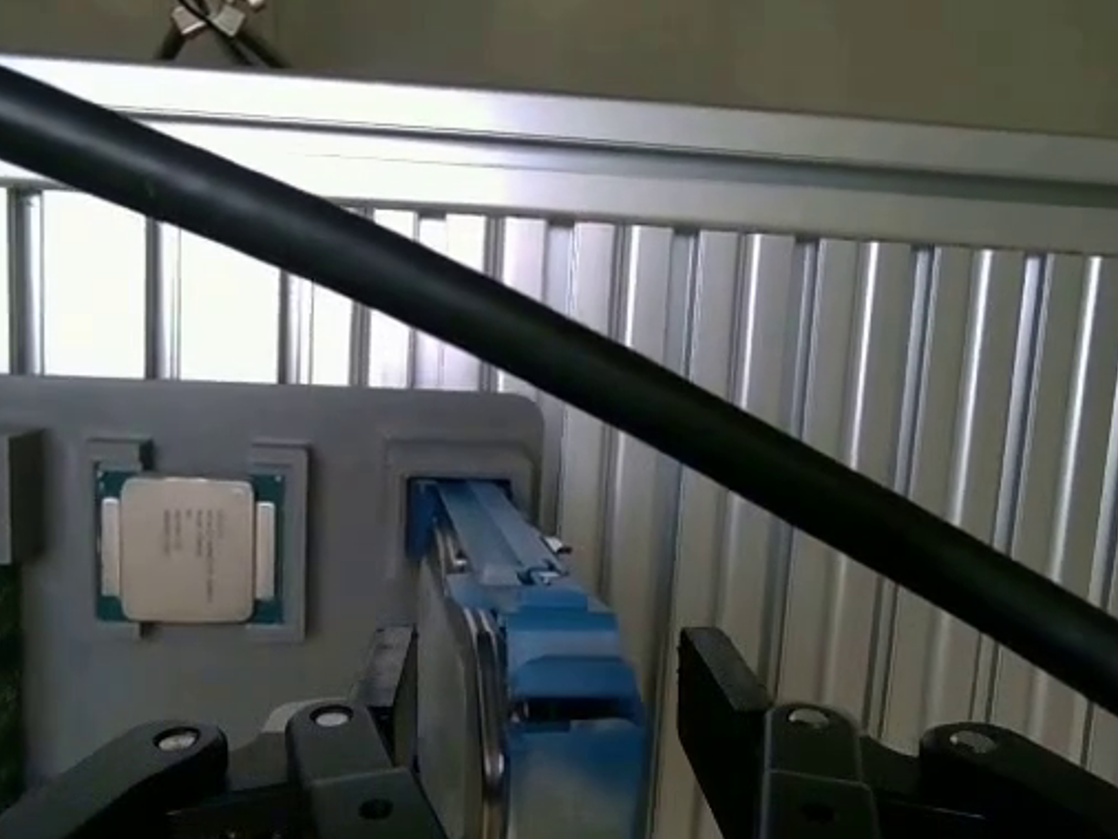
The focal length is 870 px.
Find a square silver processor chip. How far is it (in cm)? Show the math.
Location: (184, 528)
Edge pixels: (186, 478), (186, 621)
Size in the image = 621 - 478 = 143 px
Physical size ≈ 4.2 cm
Distance from the camera = focal length × physical size / size in the image = 870 × 4.2 / 143 = 25.6 cm
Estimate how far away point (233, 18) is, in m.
0.718
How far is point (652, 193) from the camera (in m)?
0.270
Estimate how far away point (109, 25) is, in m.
1.042
